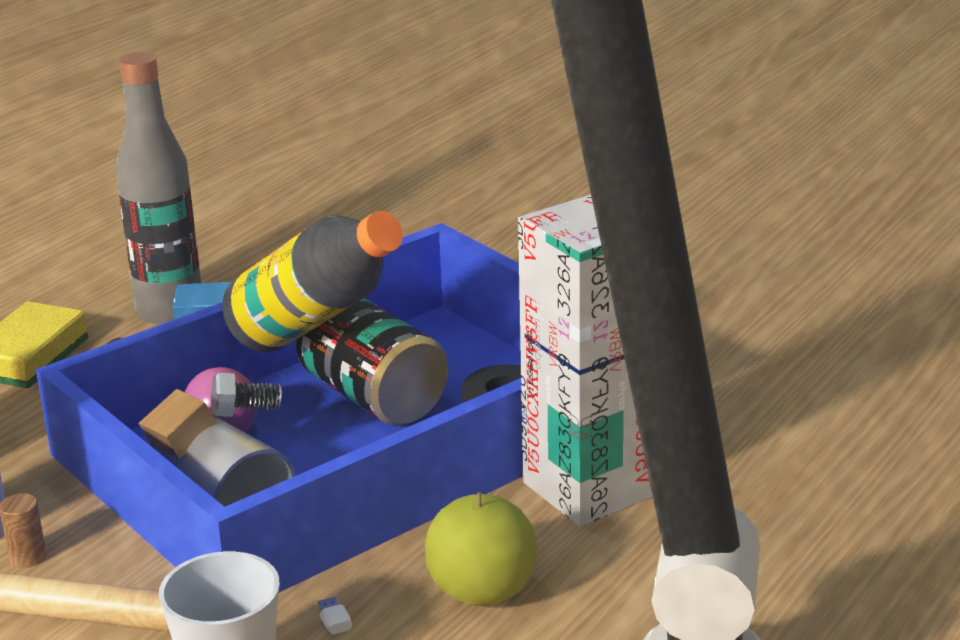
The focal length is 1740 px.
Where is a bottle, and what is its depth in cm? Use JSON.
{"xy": [153, 195], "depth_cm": 144.8}
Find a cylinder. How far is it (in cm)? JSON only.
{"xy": [23, 530], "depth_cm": 118.3}
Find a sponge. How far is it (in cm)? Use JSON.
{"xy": [37, 340], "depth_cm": 143.0}
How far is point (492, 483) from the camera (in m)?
1.261
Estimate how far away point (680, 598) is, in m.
0.994
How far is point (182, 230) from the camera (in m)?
1.476
